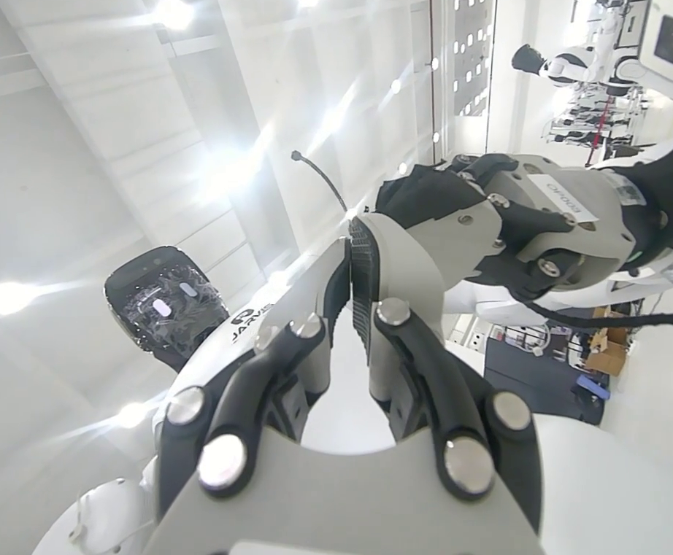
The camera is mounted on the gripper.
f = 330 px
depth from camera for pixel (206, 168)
410.1cm
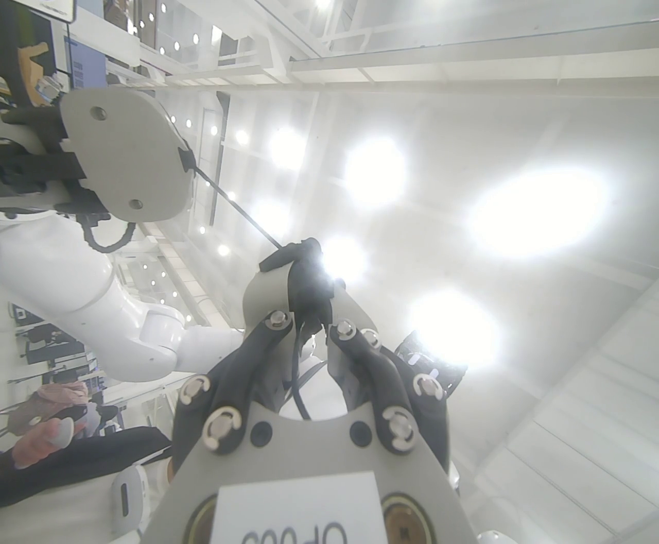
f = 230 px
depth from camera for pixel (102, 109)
10.0cm
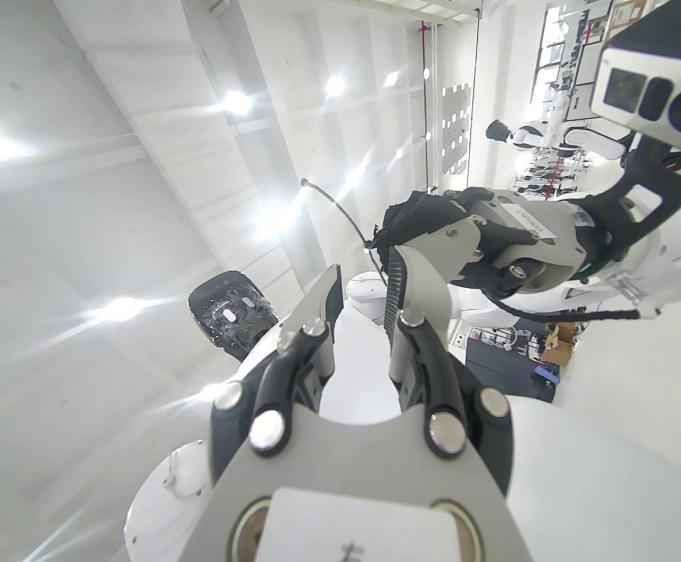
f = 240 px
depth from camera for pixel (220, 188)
387.3cm
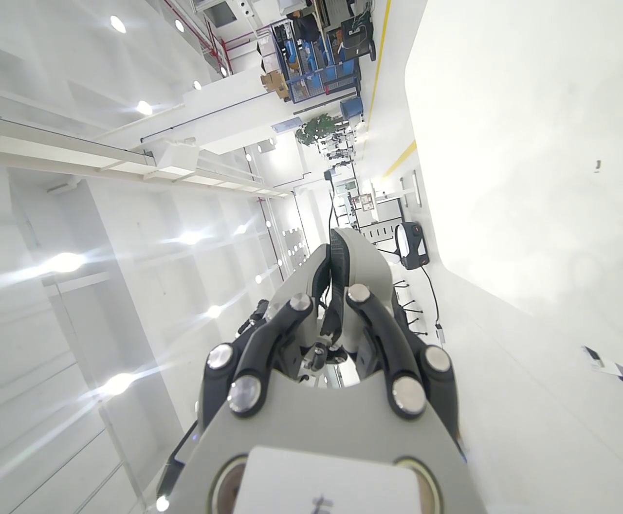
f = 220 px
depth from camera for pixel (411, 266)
295.3cm
